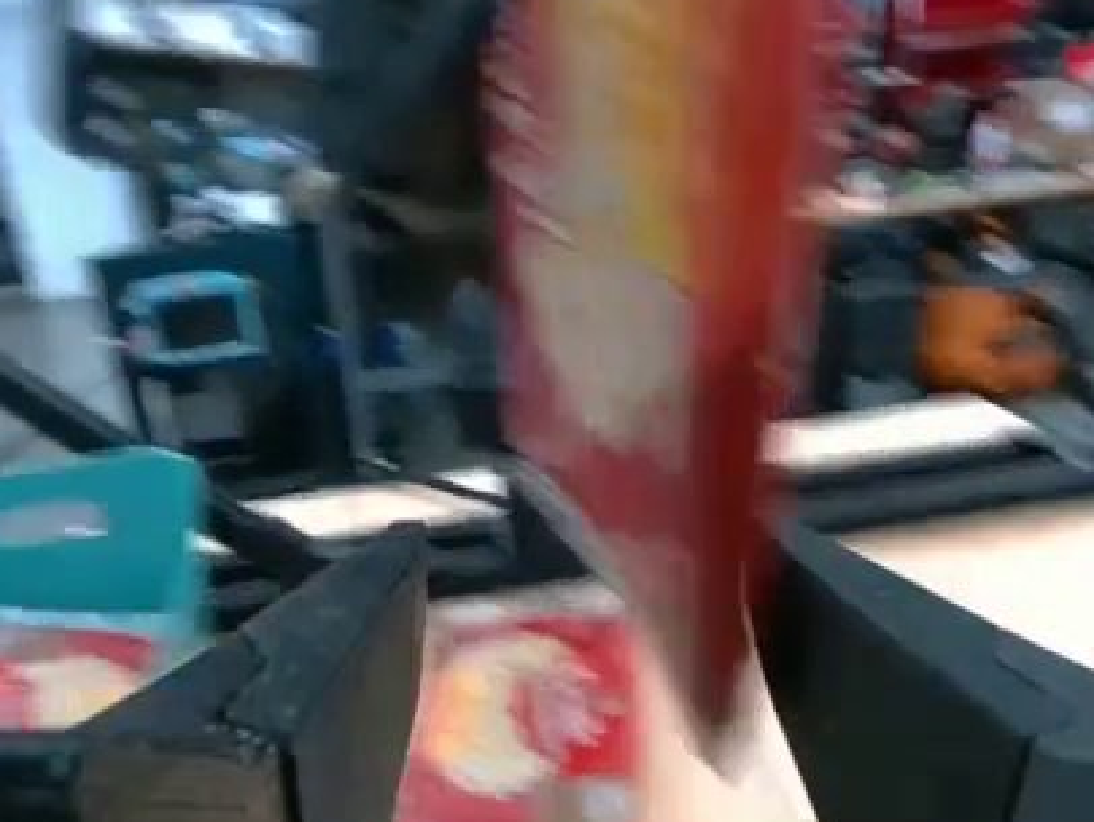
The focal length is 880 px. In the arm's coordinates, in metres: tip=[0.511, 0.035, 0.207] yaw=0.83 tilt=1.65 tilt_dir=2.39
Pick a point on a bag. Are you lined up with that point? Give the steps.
Bag: pixel (658, 319)
Where the gripper would land, going straight down: (585, 568)
Gap right in the image ≈ 0.011 m
Gap up in the image ≈ -0.008 m, after correcting for the viewing angle (in raw pixels, the point is above the landing spot)
Image right, in the arm's axes = (cos(yaw), sin(yaw)) = (cos(0.83), sin(0.83)) = (0.675, 0.738)
Image up, in the arm's axes = (-sin(yaw), cos(yaw)) = (-0.738, 0.675)
Move = gap right × image right + gap up × image up = 0.011 × (0.675, 0.738) + (-0.008) × (-0.738, 0.675) = (0.013, 0.003) m
Goal = tip + move = (0.511, 0.035) + (0.013, 0.003) = (0.524, 0.038) m
Distance to move = √(0.013² + 0.003²) = 0.013 m
Lined up (within 0.02 m)? 0.013 < 0.02, so yes
